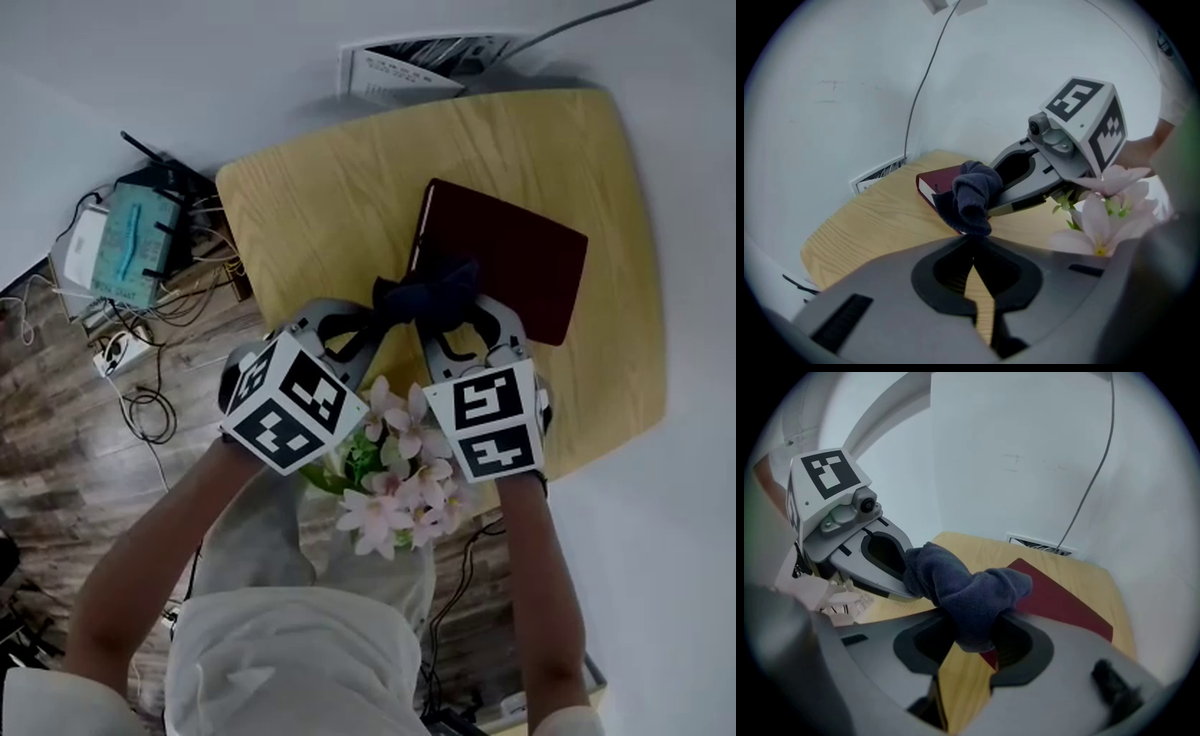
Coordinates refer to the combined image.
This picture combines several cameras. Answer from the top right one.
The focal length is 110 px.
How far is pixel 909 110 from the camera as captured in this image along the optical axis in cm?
40.1

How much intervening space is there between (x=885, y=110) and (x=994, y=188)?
467 millimetres

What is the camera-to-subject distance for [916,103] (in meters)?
0.401

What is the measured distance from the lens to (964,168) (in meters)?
0.149

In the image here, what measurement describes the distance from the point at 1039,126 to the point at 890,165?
538 mm

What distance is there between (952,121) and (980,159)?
0.248 meters

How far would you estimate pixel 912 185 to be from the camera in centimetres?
24.7

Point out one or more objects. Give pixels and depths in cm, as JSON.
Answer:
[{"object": "cloth", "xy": [974, 194], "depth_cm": 7.8}, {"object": "book", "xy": [935, 182], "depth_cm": 19.6}]

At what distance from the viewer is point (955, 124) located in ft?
1.659

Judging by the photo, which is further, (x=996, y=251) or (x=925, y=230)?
(x=925, y=230)

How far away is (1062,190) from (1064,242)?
196 mm

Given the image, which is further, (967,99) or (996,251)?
(967,99)

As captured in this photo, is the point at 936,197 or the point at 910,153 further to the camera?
the point at 910,153

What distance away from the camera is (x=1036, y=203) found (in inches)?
4.31

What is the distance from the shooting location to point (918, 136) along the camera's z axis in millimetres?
474

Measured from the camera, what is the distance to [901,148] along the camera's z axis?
1.487ft

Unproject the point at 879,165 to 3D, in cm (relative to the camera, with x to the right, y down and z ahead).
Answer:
(-37.5, -6.4, 35.1)

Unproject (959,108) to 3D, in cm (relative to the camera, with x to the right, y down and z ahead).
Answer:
(-6.3, -36.2, 46.5)
